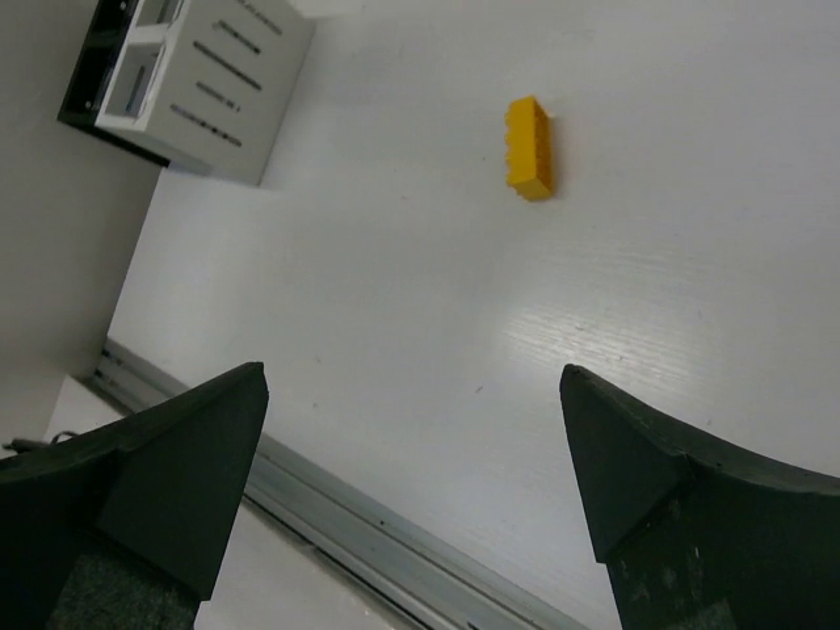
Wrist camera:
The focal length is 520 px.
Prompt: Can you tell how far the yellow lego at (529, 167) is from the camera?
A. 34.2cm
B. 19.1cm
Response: A.

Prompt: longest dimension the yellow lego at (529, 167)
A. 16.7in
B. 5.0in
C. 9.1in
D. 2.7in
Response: D.

